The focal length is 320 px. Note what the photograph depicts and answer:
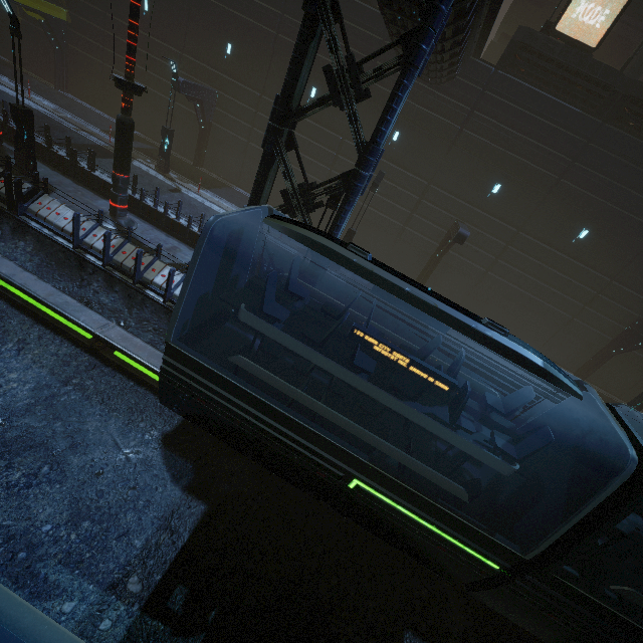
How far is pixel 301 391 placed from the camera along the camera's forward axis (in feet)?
21.7

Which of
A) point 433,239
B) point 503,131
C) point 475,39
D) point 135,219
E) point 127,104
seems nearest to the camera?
point 127,104

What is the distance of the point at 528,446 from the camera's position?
5.68 metres

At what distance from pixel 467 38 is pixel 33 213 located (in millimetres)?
17687

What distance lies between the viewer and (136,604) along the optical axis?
5.68 m

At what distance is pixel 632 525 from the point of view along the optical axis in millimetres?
6332

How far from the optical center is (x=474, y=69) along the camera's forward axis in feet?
54.7

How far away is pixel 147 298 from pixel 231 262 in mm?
5059

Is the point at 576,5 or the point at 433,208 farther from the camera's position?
the point at 576,5

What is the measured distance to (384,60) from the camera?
58.1ft

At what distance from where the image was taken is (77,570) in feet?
18.7

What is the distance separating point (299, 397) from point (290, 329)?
53.7 inches

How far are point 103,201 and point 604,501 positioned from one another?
60.8 ft

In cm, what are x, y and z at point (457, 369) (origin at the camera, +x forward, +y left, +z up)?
(664, -281, -99)

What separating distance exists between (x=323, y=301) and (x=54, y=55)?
30.1 metres

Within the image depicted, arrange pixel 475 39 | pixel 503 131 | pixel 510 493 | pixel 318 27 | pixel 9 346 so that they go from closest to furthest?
pixel 510 493, pixel 318 27, pixel 9 346, pixel 475 39, pixel 503 131

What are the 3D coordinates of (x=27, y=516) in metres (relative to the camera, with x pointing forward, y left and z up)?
(5.98, 5.47, -3.64)

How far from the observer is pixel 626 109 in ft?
52.6

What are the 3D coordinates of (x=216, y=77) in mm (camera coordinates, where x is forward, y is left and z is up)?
(20641, 6740, 15642)

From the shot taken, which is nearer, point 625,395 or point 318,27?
point 318,27

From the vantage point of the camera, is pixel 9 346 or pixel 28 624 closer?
pixel 28 624

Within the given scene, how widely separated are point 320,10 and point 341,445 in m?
9.35

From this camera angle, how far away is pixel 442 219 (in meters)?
20.0
